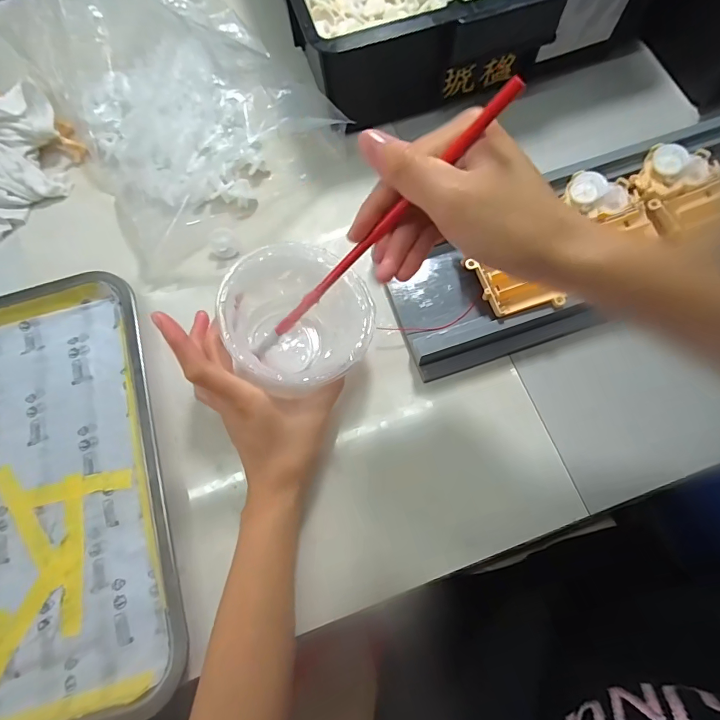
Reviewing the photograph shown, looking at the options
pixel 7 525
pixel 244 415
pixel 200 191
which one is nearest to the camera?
pixel 244 415

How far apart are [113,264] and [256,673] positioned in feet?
1.222

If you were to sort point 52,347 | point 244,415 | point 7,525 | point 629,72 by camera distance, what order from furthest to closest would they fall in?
1. point 629,72
2. point 52,347
3. point 7,525
4. point 244,415

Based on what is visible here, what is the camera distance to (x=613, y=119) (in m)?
0.477

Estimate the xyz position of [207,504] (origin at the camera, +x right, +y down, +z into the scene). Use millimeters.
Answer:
(-125, 119, 339)

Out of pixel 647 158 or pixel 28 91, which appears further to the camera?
pixel 28 91

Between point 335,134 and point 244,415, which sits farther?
point 335,134

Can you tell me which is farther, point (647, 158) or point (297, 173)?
point (297, 173)

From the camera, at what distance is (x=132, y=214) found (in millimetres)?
401

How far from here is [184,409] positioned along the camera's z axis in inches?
14.07

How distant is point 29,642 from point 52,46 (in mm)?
507

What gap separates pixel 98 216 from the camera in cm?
42.4

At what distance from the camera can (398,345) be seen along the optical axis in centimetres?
36.6

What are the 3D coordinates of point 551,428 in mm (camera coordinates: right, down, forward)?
(158, 57, 340)

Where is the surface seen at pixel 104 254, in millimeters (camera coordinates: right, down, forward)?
(-256, -106, 413)

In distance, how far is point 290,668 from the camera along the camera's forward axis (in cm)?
28.1

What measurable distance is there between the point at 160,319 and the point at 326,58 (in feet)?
0.869

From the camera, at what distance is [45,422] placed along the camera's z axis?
1.174 feet

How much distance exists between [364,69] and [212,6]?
0.604 ft

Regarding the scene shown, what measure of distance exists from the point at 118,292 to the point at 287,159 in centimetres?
21.4

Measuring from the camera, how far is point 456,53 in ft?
1.247

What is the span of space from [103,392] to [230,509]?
0.153 m

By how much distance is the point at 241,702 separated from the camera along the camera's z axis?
0.253 m
